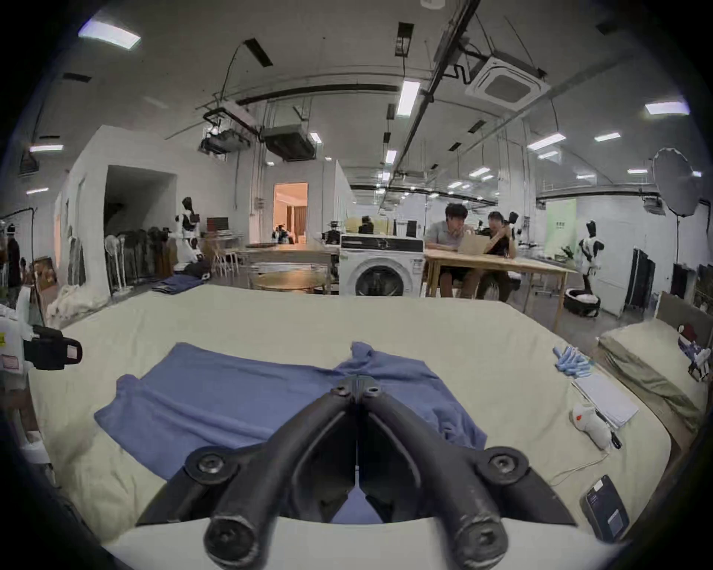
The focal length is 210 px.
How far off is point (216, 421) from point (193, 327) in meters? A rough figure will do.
Around 0.4m.
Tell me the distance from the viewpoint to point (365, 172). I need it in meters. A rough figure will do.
Looks like 7.8m.
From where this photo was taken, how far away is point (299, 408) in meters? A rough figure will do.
The depth is 0.3m.
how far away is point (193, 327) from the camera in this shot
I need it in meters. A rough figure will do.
It's about 0.5m away.
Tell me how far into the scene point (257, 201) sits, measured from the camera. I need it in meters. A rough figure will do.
Maybe 5.7m.
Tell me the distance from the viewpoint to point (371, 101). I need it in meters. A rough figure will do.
4.9m or so.
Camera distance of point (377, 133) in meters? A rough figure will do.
Around 7.0m.
